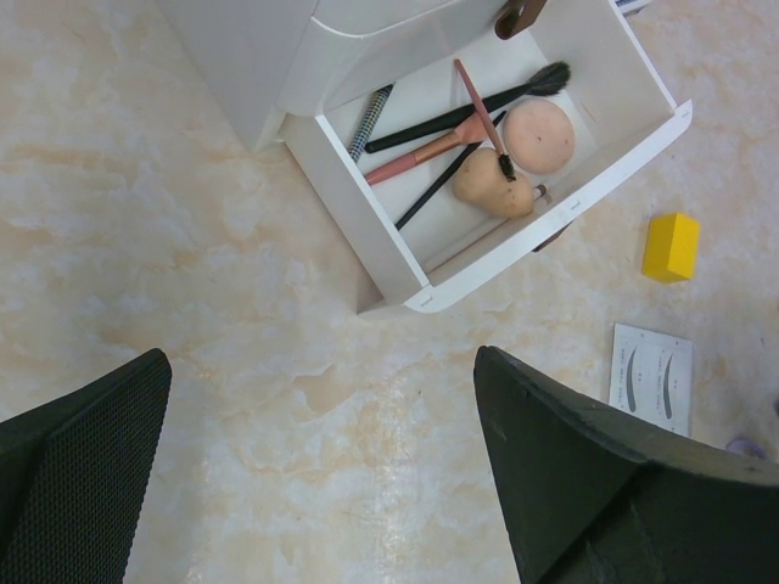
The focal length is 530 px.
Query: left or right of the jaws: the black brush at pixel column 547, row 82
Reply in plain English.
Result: Relative to the gripper, the black brush at pixel column 547, row 82 is on the right.
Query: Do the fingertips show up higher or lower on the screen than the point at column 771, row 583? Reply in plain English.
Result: In the image, the fingertips appear higher than the point at column 771, row 583.
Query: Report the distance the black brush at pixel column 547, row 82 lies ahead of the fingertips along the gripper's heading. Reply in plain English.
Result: The approach depth from the fingertips to the black brush at pixel column 547, row 82 is about 29.1 cm.
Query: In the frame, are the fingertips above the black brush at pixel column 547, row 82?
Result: No.
